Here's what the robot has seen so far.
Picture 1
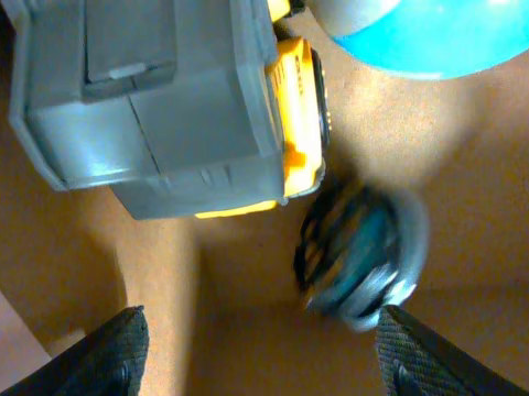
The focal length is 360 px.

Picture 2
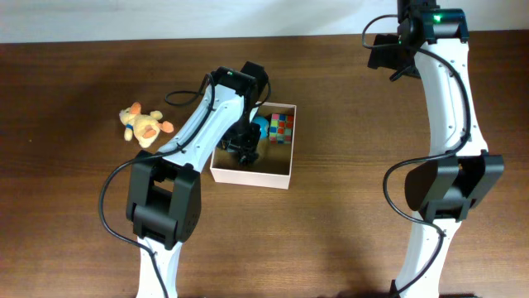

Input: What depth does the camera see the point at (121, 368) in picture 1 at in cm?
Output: 8.0
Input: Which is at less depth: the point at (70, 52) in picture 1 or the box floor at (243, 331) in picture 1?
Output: point at (70, 52) in picture 1
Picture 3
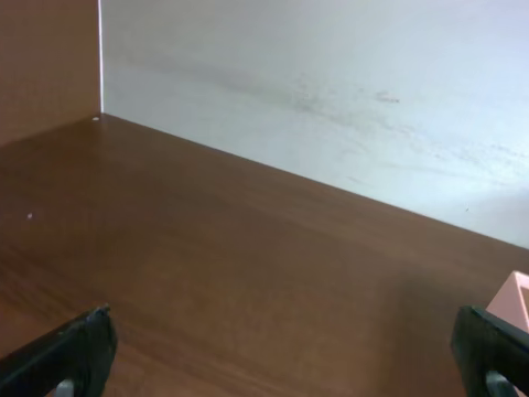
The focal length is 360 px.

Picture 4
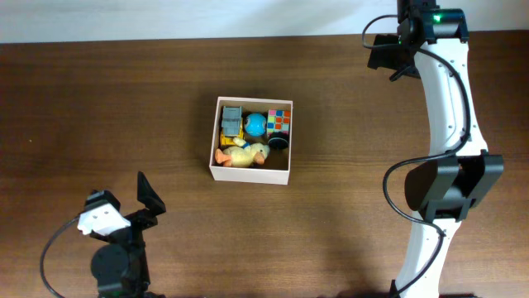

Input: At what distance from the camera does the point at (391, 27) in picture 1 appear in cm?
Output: 6.9
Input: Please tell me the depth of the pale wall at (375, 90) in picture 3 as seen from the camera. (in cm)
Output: 54.7
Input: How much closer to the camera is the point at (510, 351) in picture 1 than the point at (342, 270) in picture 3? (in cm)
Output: 30.7
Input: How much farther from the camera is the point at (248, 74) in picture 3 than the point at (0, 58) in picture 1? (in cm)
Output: 54.0
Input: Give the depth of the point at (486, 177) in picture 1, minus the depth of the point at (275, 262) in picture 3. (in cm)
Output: -29.5
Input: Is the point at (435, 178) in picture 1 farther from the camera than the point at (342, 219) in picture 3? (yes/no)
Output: No
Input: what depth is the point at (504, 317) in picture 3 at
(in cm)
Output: 30.8
